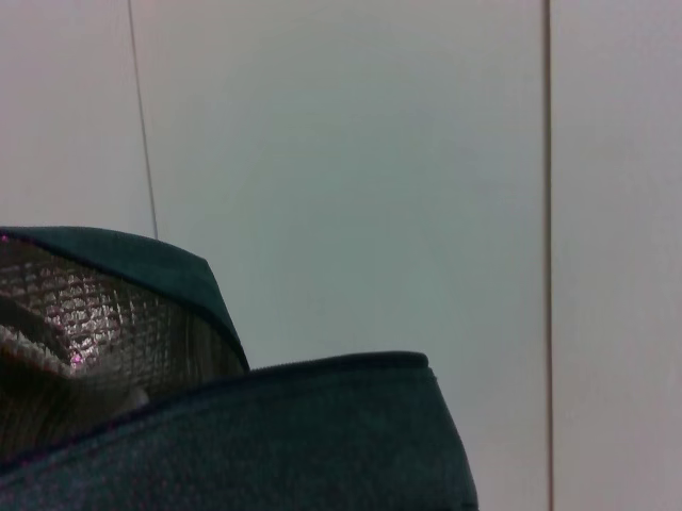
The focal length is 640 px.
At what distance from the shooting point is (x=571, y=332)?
36.7 cm

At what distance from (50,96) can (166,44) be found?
0.19m

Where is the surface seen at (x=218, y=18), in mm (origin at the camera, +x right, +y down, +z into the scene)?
(-96, -178, 482)

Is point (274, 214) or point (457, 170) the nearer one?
point (457, 170)

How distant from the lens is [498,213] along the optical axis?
38.1 centimetres

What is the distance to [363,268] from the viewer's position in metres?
0.44

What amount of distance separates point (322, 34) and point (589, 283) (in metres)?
0.23

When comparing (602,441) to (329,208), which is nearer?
(602,441)

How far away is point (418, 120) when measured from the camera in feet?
1.32

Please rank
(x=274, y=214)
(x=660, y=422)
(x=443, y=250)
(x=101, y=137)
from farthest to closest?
1. (x=101, y=137)
2. (x=274, y=214)
3. (x=443, y=250)
4. (x=660, y=422)

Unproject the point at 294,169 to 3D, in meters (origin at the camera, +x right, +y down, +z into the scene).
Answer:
(-0.039, -0.063, 0.464)

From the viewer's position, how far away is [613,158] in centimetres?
34.0

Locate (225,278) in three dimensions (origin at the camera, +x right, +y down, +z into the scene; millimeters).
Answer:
(-100, 17, 526)

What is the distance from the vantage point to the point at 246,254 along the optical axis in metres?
0.51

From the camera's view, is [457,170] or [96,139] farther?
[96,139]

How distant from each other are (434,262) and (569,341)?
3.68 inches

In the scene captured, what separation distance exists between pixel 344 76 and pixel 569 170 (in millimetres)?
161

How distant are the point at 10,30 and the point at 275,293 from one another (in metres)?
0.43

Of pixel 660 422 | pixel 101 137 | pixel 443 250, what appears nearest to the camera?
pixel 660 422

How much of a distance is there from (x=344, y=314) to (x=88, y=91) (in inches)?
13.13

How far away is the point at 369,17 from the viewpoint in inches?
16.15

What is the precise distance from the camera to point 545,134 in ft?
1.18

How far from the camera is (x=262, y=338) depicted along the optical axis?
0.51 meters
